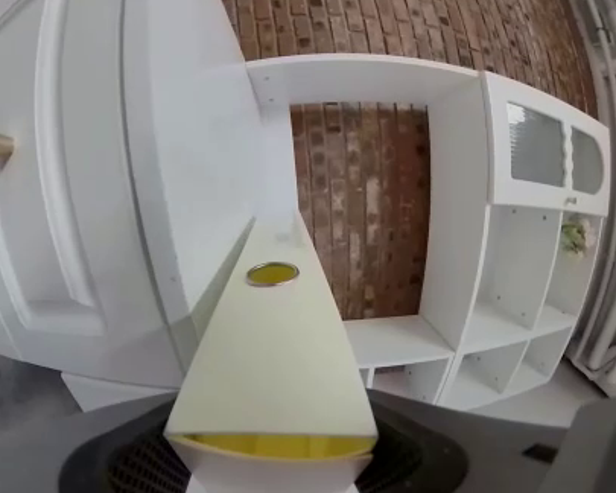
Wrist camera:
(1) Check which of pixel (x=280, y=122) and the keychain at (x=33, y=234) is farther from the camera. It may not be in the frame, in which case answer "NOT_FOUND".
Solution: NOT_FOUND
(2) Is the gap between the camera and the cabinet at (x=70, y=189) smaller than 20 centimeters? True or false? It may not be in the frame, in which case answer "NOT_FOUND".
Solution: true
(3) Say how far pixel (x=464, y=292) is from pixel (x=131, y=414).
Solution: approx. 70.6 centimeters
